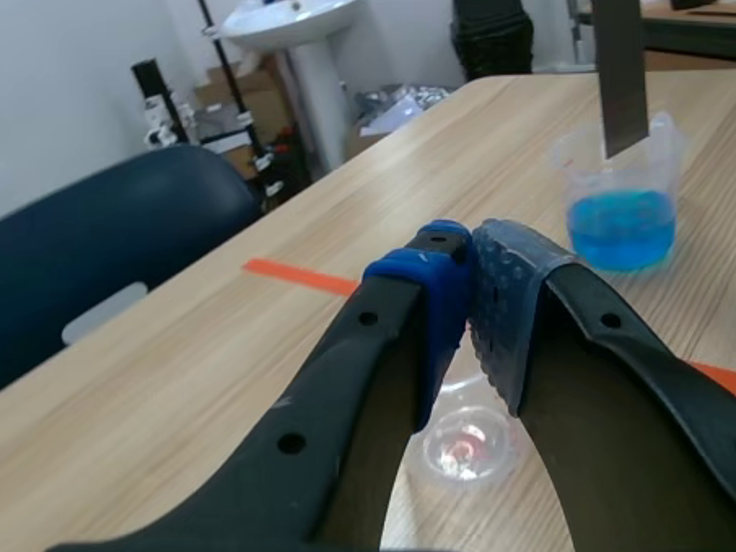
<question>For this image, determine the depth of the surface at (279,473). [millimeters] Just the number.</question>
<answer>65</answer>
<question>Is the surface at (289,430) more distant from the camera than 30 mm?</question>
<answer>Yes</answer>
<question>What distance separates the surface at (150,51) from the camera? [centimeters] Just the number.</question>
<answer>242.0</answer>
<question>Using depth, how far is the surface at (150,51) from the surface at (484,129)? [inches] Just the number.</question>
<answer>79.1</answer>
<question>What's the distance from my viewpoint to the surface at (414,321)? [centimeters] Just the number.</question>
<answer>9.5</answer>
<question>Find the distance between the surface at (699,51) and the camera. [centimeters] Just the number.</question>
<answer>92.1</answer>
